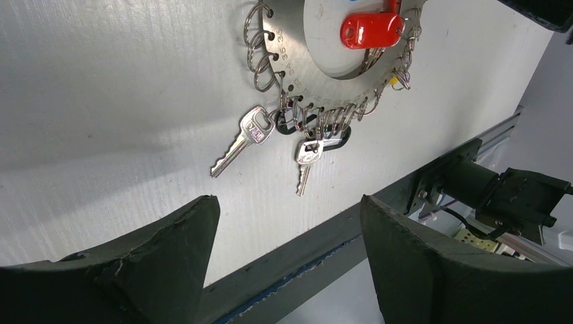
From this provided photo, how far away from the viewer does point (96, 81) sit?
0.415 feet

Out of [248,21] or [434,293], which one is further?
[248,21]

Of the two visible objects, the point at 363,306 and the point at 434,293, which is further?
the point at 363,306

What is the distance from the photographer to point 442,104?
1.173 ft

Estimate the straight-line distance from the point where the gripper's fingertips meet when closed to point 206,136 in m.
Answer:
0.064

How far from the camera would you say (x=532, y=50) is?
46.4cm

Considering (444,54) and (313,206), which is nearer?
(313,206)

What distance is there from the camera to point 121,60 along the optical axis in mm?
129

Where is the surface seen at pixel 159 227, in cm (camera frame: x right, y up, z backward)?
(-4.4, -2.1, -9.8)

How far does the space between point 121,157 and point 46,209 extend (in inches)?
1.58

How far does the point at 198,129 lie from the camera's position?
6.61 inches

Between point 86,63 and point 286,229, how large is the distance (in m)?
0.196

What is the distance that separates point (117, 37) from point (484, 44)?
0.397 m

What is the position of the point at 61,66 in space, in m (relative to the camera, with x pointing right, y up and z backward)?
(-0.092, 0.040, -0.117)

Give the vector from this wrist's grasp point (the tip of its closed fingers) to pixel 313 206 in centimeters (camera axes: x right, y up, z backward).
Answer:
(2.3, -2.1, -12.8)

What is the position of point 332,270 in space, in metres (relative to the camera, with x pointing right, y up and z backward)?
(0.054, -0.135, -0.373)

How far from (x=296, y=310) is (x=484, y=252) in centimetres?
32.5

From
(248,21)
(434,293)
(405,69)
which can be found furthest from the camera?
(405,69)

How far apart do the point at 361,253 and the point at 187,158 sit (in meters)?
0.317

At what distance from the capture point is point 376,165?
321 millimetres

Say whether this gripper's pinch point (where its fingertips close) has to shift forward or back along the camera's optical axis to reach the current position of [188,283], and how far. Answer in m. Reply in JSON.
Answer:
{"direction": "back", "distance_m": 0.040}

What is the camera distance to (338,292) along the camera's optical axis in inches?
16.62

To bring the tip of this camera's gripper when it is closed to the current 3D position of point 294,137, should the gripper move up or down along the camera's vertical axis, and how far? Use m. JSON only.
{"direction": "up", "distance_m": 0.039}

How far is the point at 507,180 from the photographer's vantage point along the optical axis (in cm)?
39.0

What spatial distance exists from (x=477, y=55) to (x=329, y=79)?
260mm

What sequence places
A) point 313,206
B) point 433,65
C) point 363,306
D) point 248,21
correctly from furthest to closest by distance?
point 363,306, point 433,65, point 313,206, point 248,21

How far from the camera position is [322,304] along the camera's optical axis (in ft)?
1.322
